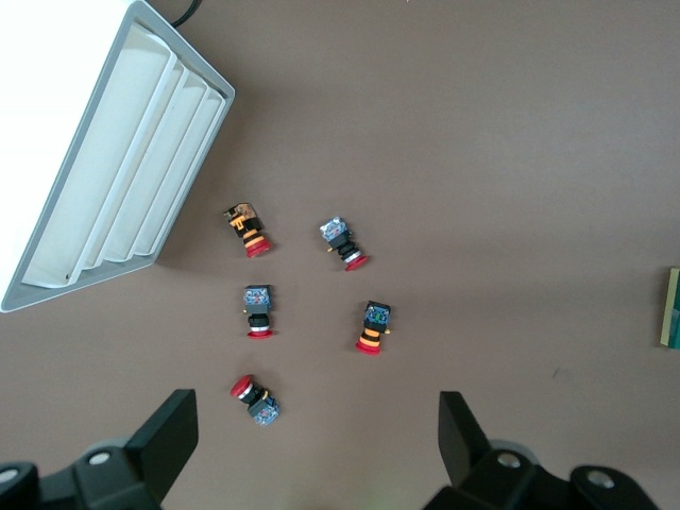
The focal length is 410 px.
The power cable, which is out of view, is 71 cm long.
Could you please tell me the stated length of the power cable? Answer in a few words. 71 cm
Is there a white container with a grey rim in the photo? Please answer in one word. Yes
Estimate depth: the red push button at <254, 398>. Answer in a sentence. The red push button at <254, 398> sits about 63.6 centimeters away.
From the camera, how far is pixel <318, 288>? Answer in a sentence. It's about 63.2 centimeters away.
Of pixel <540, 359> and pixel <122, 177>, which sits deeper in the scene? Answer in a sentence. The more distant is pixel <540, 359>.
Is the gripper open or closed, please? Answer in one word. Open
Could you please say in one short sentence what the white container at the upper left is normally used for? It is normally used for holding or storing things.
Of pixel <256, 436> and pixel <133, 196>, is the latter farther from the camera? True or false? false
